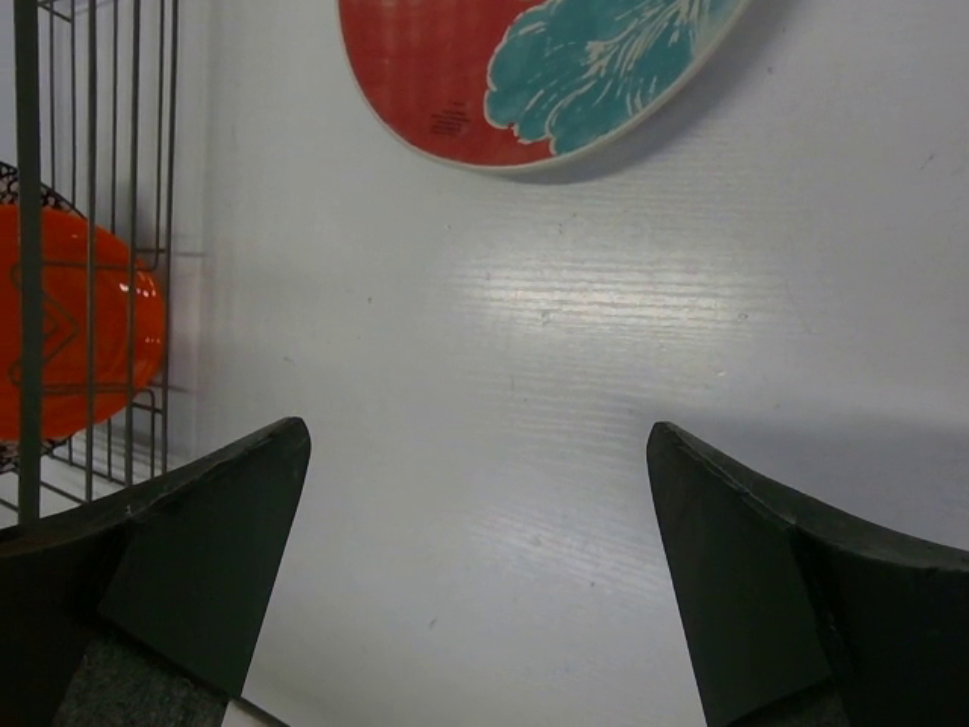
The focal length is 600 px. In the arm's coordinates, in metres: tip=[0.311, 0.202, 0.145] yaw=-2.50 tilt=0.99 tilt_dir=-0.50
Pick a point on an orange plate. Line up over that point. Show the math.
Orange plate: at (62, 230)
Where the gripper would land: (641, 403)
Gap right in the picture ≈ -0.354 m
Gap up in the picture ≈ 0.100 m
Picture right, in the arm's axes = (cos(yaw), sin(yaw)) = (cos(-2.50), sin(-2.50)) = (-0.801, -0.598)
Picture up, in the arm's axes = (-sin(yaw), cos(yaw)) = (0.598, -0.801)
Move = gap right × picture right + gap up × picture up = -0.354 × (-0.801, -0.598) + 0.100 × (0.598, -0.801) = (0.343, 0.132) m
Goal = tip + move = (0.311, 0.202) + (0.343, 0.132) = (0.654, 0.334) m
Distance to move = √(0.343² + 0.132²) = 0.368 m
Lined up before the move (within 0.02 m)? 0.368 ≥ 0.02, so no
